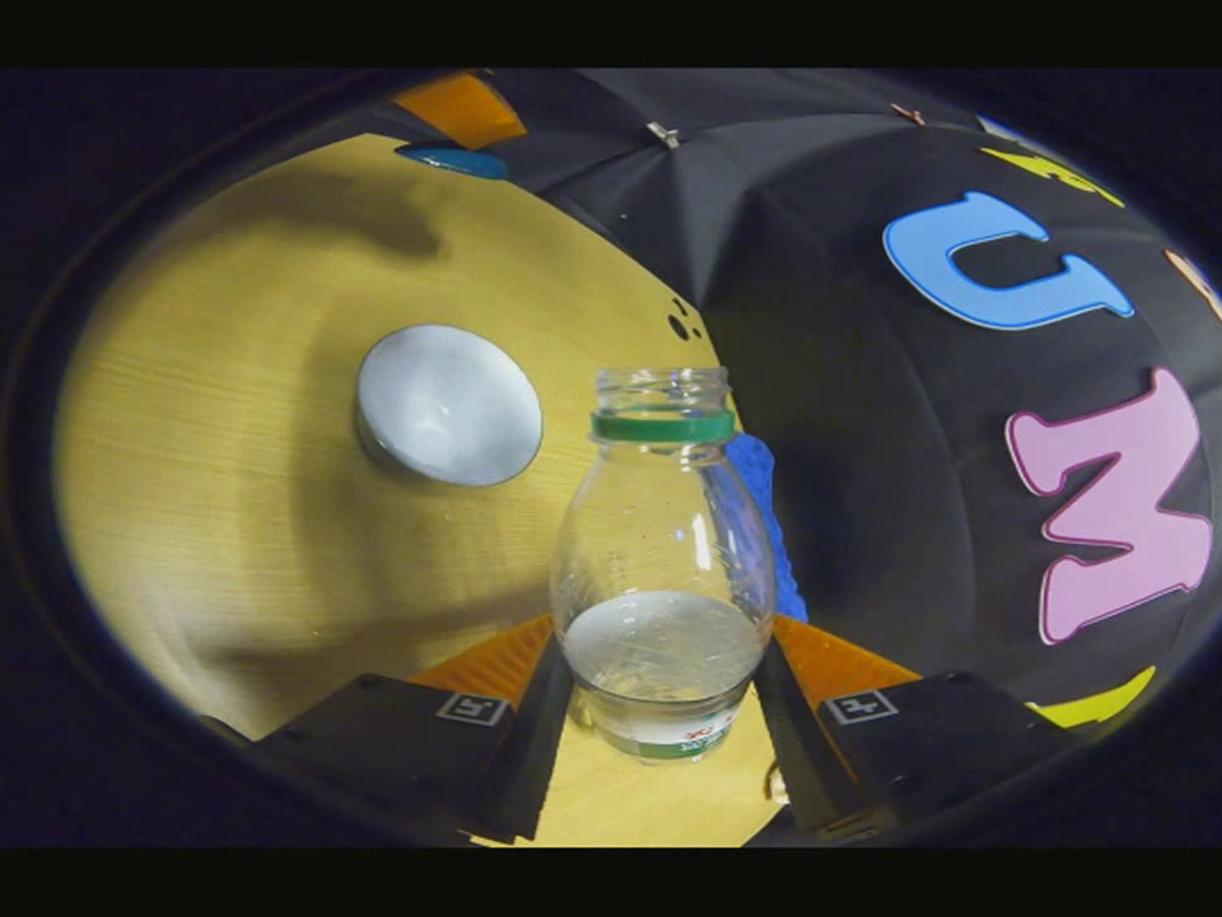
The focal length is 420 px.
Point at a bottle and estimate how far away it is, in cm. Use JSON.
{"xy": [662, 564], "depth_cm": 9.4}
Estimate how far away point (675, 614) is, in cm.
9.6
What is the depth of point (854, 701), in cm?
7.4
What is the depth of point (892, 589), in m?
0.465
